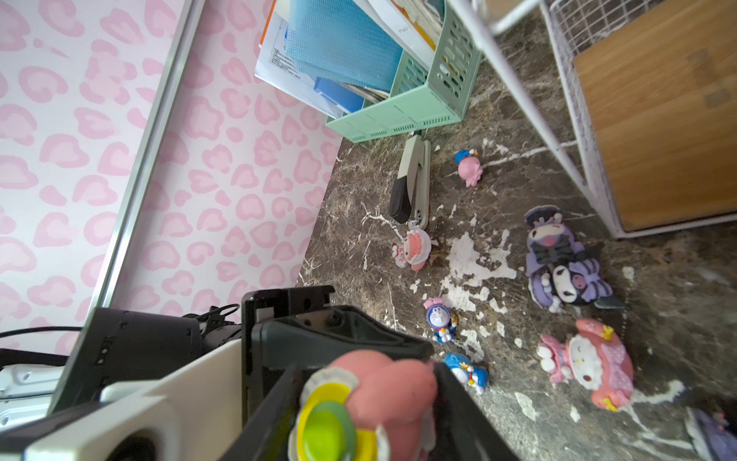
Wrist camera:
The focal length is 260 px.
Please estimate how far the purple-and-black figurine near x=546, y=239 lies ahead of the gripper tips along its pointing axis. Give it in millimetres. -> 155
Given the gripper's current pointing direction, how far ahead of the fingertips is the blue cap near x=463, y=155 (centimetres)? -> 30.2
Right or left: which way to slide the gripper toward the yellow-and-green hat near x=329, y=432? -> left
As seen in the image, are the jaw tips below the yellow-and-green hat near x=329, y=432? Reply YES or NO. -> NO
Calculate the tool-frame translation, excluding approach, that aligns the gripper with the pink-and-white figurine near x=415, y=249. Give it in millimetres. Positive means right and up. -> [67, -96]
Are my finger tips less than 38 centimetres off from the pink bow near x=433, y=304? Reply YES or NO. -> YES
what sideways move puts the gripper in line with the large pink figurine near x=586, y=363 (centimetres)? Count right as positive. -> 16.8
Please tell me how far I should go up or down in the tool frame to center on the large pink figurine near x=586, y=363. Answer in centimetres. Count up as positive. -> -8.5
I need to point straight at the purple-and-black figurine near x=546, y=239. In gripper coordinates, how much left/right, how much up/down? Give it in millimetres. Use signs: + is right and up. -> [170, -28]
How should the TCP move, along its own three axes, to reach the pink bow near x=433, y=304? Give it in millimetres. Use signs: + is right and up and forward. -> [86, -142, 200]
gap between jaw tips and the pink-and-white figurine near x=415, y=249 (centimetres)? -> 28.0
